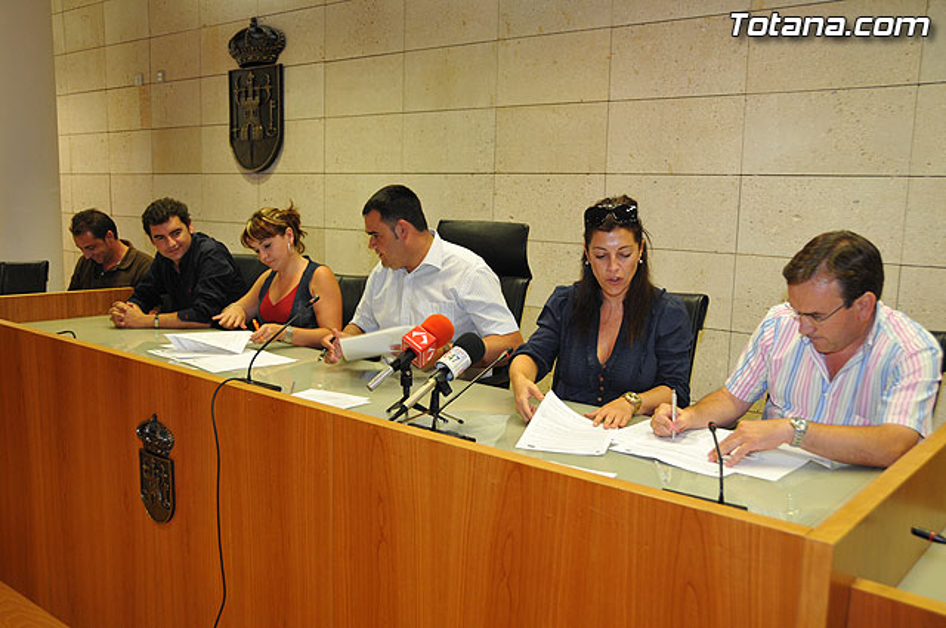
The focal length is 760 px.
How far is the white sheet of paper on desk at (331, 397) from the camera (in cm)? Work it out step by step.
Edge pixels: (295, 392), (366, 405)
Real span across the view ≈ 19.0 cm
Apparent span = sqrt((366 - 295)^2 + (405 - 392)^2) = 72 px
Depth = focal length * real span / apparent span = 760 * 19.0 / 72 = 200.6 cm
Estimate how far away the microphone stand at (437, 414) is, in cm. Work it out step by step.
Edge pixels: (402, 422), (476, 440)
Real span across the view ≈ 16.9 cm
Apparent span = sqrt((476 - 402)^2 + (440 - 422)^2) = 76 px
Depth = focal length * real span / apparent span = 760 * 16.9 / 76 = 169.0 cm
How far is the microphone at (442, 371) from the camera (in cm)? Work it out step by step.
Edge pixels: (477, 334), (408, 409)
Real span across the view ≈ 22.4 cm
Apparent span = sqrt((477 - 408)^2 + (409 - 334)^2) = 102 px
Depth = focal length * real span / apparent span = 760 * 22.4 / 102 = 166.9 cm
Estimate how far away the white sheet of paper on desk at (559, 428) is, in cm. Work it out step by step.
Edge pixels: (535, 411), (605, 453)
Real span across the view ≈ 18.3 cm
Apparent span = sqrt((605 - 535)^2 + (453 - 411)^2) = 82 px
Depth = focal length * real span / apparent span = 760 * 18.3 / 82 = 169.6 cm
